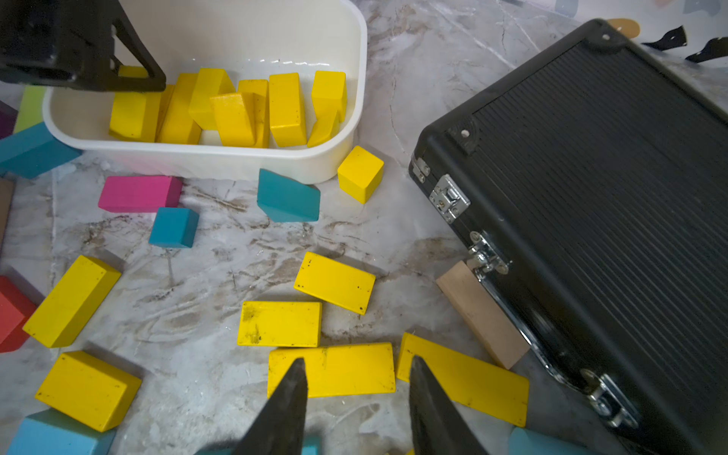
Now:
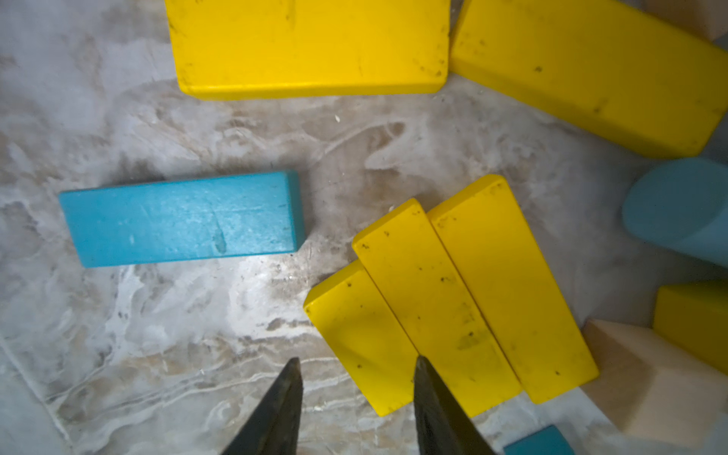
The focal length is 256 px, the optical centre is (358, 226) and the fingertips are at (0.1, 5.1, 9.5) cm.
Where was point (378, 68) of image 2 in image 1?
[363, 386]
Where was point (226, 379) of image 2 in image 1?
out of view
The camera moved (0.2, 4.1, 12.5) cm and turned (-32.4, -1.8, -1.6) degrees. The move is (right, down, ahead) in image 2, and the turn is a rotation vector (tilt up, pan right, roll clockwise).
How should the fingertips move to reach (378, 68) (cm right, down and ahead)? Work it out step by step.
Same point in image 1: (363, 386)
Lens distortion: small, but non-square pixels can throw off triangulation
Depth ≈ 8.3 cm
Right of the camera ≈ 0.6 cm
Down from the camera ≈ -4.8 cm
From the fingertips = (right, down, depth) - fingertips = (0.6, -4.8, 8.3) - (0.1, 5.1, 9.5) = (0.5, -9.9, -1.2) cm
Would the fingertips close on that exact spot? no
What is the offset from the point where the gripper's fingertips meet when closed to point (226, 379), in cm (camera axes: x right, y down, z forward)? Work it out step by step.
Same point in image 1: out of view, so can't triangulate
Depth ≈ 13.0 cm
Right of the camera ≈ -6.7 cm
Down from the camera ≈ 7.3 cm
From the fingertips = (right, down, depth) - fingertips = (-6.7, 7.3, 13.0) - (0.1, 5.1, 9.5) = (-6.8, 2.2, 3.5) cm
Would the fingertips close on that exact spot? no
